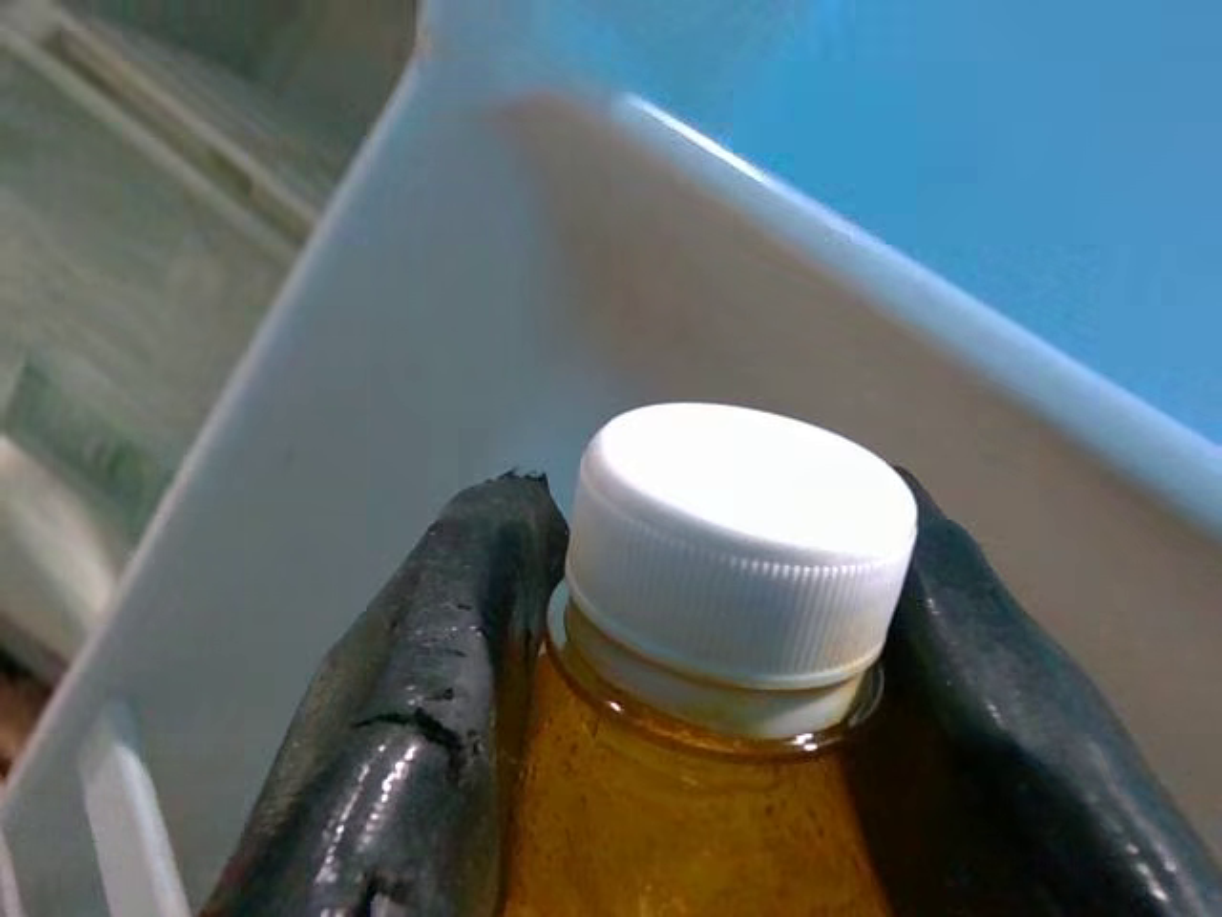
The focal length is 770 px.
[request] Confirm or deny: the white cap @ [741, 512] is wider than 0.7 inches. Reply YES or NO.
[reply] YES
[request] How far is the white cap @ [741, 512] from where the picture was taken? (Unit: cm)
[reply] That's 6.2 centimeters.
